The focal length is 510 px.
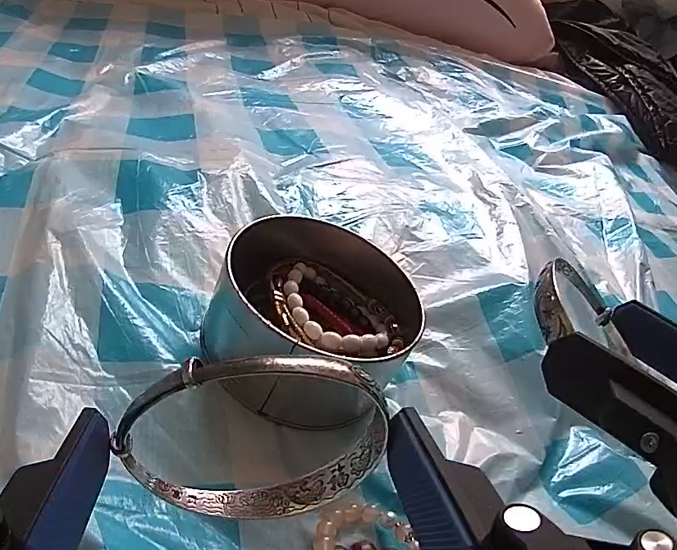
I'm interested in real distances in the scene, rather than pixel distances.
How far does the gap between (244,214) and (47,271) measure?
13.2 cm

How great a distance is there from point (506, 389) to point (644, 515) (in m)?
0.111

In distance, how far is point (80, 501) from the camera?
0.087m

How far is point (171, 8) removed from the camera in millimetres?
684

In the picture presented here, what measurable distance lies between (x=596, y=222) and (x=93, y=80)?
0.536m

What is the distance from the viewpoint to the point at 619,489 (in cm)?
22.5

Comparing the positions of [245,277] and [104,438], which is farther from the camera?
[245,277]

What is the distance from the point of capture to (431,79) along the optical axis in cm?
71.6

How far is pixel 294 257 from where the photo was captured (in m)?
0.270

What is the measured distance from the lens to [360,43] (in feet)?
2.435

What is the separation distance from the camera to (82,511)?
0.087 metres

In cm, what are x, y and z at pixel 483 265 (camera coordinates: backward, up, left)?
(-34.0, 0.7, -10.1)

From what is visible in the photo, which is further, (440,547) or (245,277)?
(245,277)

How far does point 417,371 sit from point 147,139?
0.257 metres

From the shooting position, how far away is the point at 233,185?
32.9 centimetres

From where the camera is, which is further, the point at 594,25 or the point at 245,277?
the point at 594,25

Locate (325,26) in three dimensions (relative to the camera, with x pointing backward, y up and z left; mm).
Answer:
(-742, 396, 8)

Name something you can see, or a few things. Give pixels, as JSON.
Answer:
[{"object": "round metal tin", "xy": [314, 328]}, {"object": "silver bangle", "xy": [255, 485]}]
